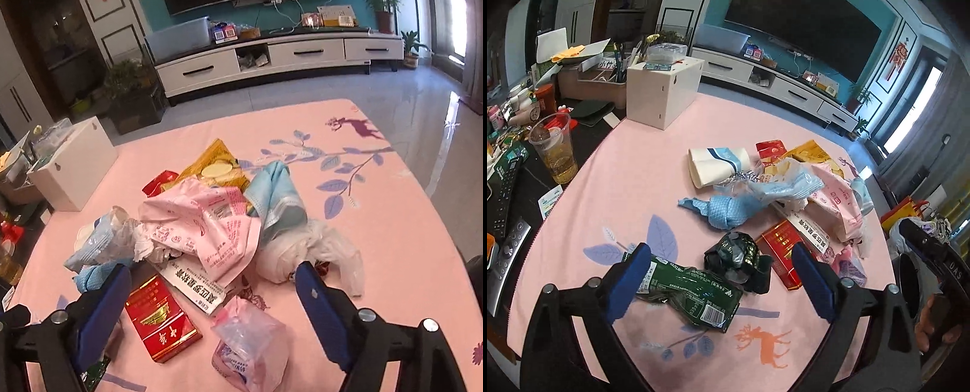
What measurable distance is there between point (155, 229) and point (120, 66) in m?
2.010

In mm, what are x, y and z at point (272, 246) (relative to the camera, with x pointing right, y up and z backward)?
(29, -47, -229)

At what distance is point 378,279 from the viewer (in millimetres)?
231

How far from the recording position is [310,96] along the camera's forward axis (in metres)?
1.521

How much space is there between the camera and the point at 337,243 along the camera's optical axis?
0.227 m

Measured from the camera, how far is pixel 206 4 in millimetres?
1509

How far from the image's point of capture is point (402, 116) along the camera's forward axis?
118.4cm

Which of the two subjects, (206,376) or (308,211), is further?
(308,211)

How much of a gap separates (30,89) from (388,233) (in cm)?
321.7

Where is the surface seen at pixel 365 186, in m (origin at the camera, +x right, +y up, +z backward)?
(0.180, 0.015, -0.329)

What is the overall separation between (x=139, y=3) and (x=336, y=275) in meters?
2.263

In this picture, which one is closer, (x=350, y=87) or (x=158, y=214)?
(x=158, y=214)

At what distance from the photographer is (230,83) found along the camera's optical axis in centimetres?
179.6

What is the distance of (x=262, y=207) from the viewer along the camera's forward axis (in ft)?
0.728

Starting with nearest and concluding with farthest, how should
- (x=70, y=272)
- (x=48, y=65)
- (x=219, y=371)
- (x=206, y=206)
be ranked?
(x=219, y=371) < (x=206, y=206) < (x=70, y=272) < (x=48, y=65)

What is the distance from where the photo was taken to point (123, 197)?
42.3 cm

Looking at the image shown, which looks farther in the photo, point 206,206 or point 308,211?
point 308,211

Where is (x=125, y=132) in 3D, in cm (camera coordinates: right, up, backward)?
(-90.2, 50.8, -176.5)

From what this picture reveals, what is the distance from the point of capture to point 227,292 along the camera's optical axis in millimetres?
236

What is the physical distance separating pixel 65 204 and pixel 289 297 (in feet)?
1.486

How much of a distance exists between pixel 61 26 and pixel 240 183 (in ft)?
10.413

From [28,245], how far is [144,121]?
59.93 inches

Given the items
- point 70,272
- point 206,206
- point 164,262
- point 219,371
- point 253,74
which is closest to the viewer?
point 219,371
